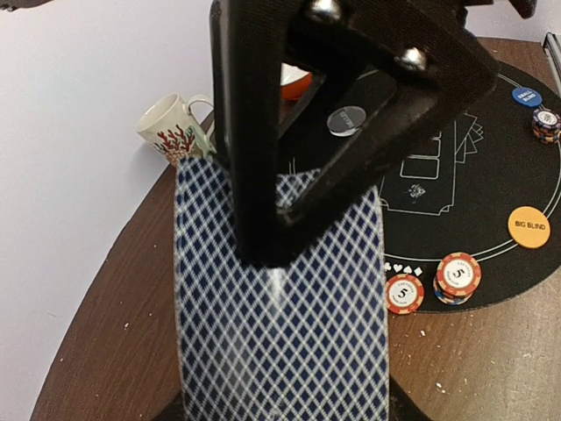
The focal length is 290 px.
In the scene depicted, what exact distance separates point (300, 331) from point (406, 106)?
59 mm

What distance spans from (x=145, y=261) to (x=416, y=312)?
1.317 ft

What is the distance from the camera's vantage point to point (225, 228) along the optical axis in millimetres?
75

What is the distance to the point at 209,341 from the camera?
0.064 metres

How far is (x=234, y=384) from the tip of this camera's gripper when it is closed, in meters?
0.037

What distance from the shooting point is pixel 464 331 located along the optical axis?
21.6 centimetres

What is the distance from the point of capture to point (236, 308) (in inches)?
2.67

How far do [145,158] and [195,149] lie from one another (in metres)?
0.170

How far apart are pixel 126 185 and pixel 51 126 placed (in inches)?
7.70

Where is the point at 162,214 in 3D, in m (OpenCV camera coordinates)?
(-0.226, -0.008, 0.495)

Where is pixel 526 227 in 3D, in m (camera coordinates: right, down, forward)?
(0.239, 0.008, 0.231)

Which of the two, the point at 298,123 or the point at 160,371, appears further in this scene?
the point at 160,371

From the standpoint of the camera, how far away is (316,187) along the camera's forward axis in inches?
2.97

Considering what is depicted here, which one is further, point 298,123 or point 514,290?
point 514,290

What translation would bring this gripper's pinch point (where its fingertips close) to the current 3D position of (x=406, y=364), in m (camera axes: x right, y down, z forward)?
(0.102, 0.075, 0.130)

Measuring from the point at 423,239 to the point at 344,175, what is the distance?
0.244 m

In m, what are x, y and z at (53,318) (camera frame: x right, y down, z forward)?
(-0.455, 0.192, 0.420)

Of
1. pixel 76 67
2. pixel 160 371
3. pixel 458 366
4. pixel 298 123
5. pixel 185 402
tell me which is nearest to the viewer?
pixel 185 402

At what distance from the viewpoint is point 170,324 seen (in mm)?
349

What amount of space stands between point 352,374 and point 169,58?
675 mm

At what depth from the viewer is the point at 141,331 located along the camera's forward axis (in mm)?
363

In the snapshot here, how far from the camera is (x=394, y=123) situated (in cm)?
6.5

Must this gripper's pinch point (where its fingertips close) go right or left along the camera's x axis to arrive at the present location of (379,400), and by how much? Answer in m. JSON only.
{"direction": "right", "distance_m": 0.022}

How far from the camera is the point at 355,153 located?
70 mm

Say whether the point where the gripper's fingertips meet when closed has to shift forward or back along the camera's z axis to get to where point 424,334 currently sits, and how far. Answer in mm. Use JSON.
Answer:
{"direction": "forward", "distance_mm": 137}

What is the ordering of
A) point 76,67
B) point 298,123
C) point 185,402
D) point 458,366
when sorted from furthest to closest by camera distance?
point 76,67 → point 458,366 → point 298,123 → point 185,402

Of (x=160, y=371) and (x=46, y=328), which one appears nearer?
(x=160, y=371)
